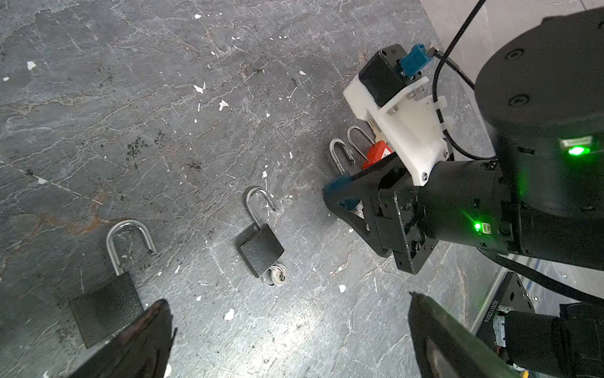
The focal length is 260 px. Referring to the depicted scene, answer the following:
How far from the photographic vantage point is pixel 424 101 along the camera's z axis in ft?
0.61

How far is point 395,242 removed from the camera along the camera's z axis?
0.20 meters

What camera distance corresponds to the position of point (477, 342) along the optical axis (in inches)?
2.79

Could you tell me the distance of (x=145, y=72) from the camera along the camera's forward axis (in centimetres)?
20.8

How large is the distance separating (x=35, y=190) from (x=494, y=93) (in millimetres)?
260

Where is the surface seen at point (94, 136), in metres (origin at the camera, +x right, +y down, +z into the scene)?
(-0.150, -0.036, 0.181)

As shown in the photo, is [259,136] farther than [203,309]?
Yes

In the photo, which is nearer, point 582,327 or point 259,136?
point 259,136

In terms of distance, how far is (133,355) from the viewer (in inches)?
2.93

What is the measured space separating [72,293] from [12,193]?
0.07 metres

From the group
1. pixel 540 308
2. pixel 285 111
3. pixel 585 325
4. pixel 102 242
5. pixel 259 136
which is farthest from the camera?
pixel 540 308

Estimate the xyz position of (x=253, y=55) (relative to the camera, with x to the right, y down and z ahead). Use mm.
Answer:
(-52, -134, 269)

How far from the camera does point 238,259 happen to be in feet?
0.72

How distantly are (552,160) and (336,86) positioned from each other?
0.25m

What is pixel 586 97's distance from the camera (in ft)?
0.29

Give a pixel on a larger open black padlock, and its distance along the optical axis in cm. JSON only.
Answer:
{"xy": [104, 309], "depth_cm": 15.9}

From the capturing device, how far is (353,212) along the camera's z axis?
262 mm

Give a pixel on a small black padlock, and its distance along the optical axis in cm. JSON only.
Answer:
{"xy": [260, 246], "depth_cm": 21.7}

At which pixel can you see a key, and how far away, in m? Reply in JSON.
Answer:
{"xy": [276, 274], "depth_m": 0.226}

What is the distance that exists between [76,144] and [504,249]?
11.54 inches
